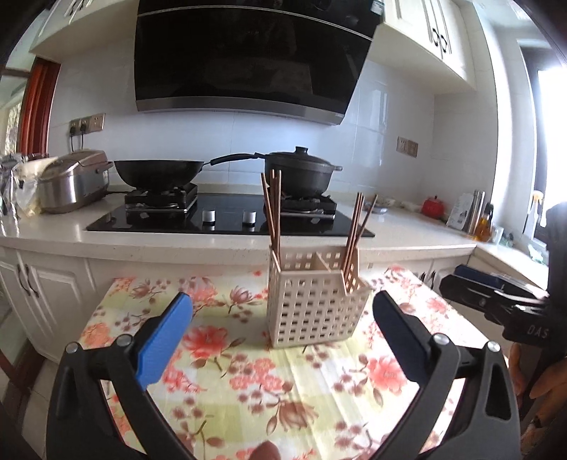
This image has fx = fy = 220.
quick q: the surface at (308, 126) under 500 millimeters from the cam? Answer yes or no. no
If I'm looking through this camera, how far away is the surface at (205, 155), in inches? 35.0 inches
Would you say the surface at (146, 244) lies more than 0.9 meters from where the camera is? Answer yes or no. no
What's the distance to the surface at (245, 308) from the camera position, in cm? 40.2 centimeters
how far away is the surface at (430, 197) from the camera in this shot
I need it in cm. 108.5 centimeters
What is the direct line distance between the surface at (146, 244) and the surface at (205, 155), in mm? 624 millimeters
